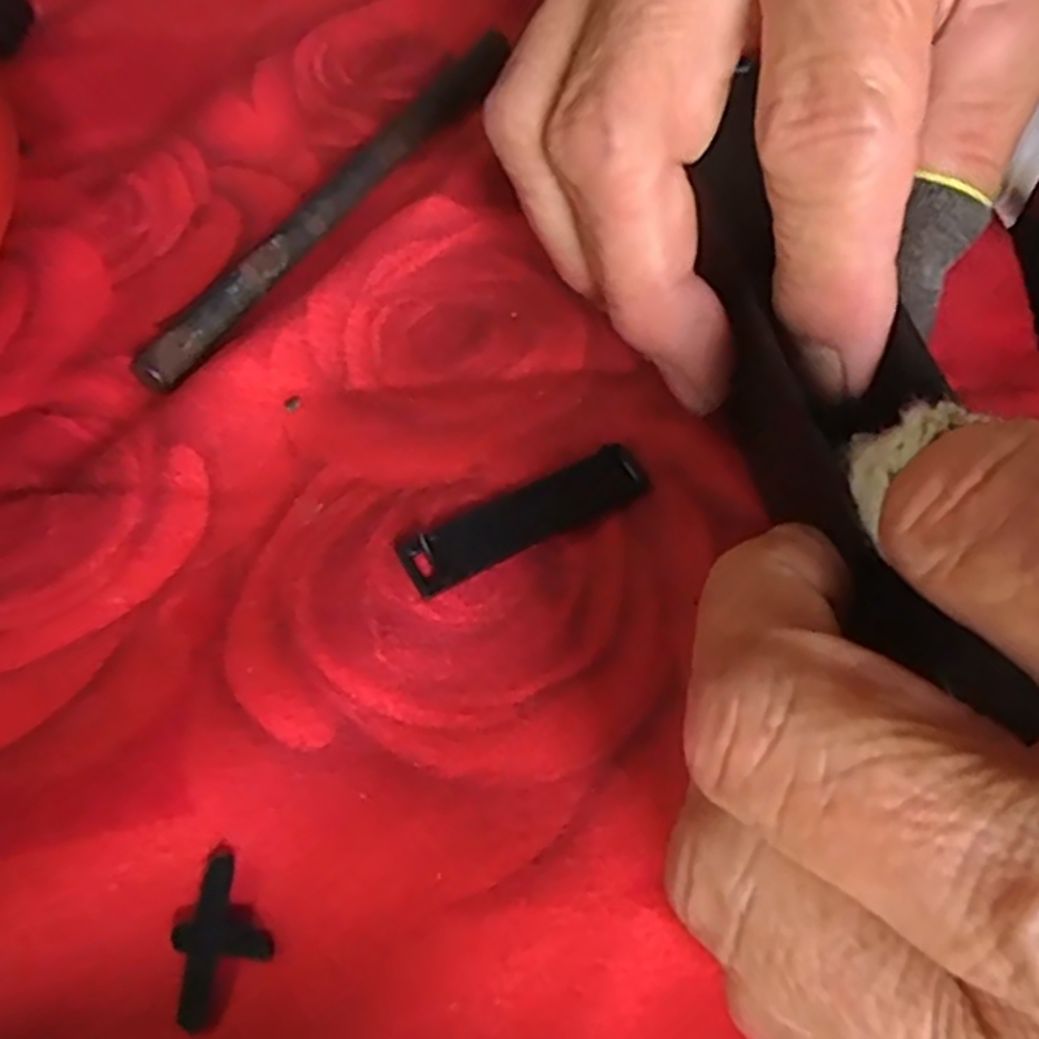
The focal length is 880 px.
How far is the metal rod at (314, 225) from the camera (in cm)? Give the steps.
Opposite edges: (142, 382), (506, 39)
True span ~ 12.0 cm
Span in the image = sqrt((506 - 142)**2 + (382 - 39)**2) = 500 px
Depth = focal length * true span / span in the image = 880 * 12.0 / 500 = 21.1 cm
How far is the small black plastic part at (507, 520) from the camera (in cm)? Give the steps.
Opposite edges: (406, 572), (640, 464)
True span ~ 4.5 cm
Span in the image = sqrt((640 - 406)**2 + (572 - 464)**2) = 258 px
Depth = focal length * true span / span in the image = 880 * 4.5 / 258 = 15.3 cm
